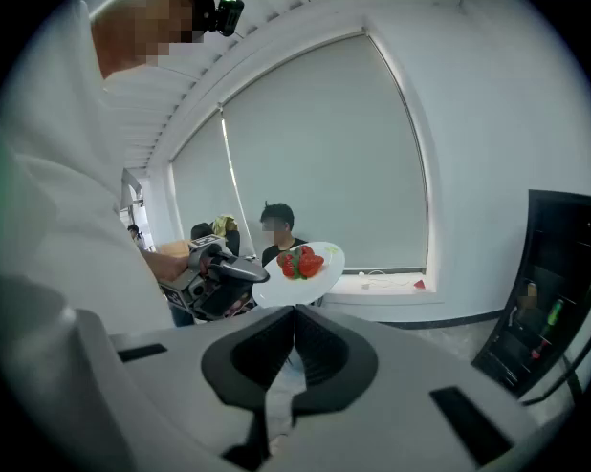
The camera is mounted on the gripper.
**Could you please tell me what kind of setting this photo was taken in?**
Indoors, in a white-walled room

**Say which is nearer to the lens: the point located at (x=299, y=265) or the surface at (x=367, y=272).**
the point located at (x=299, y=265)

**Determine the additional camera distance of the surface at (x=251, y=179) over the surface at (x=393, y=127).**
442mm

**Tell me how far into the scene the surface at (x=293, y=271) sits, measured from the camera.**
215mm

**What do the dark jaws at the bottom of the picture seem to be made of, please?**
Black plastic or rubber

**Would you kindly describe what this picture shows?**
A fisheye view past a gripper's dark jaws shows a person in white holding a mechanical device beside a white plate of red and green items, with other people near a window with its blinds down.

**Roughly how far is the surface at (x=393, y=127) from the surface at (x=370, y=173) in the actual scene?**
334mm

